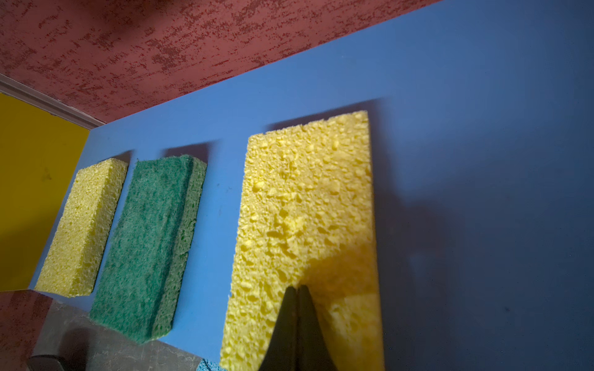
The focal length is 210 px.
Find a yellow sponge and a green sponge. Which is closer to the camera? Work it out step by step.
Yellow sponge: at (306, 236), depth ≈ 9.8 cm
Green sponge: at (135, 303), depth ≈ 13.6 cm
Comparison: 9.8 < 13.6
Answer: yellow sponge
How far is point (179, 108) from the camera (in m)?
0.216
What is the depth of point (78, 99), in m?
0.509
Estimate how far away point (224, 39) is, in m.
0.312
